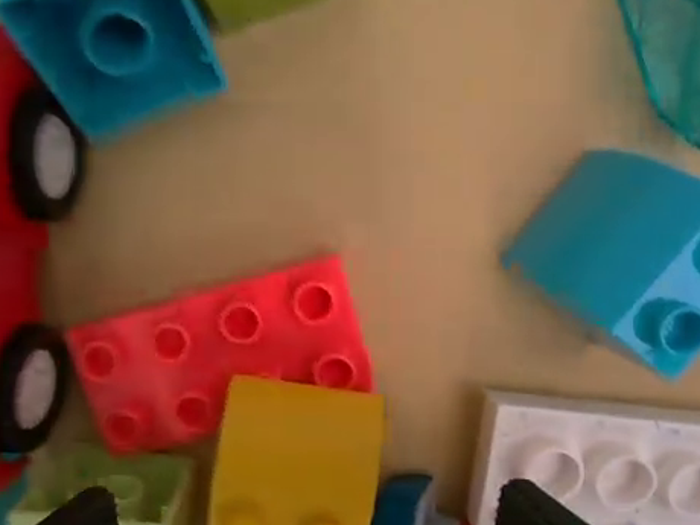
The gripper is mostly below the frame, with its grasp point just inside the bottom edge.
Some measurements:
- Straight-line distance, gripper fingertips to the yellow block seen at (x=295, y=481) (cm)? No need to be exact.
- 2 centimetres.
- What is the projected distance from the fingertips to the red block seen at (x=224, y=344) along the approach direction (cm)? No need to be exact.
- 4 centimetres.
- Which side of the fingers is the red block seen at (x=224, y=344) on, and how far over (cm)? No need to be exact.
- Left: 2 centimetres.
